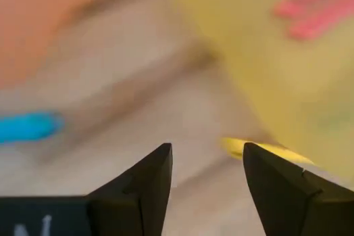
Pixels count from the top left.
### How far are the pincers' tips from the yellow marker near <236, 146>? Measure in mm. Just the number.
82

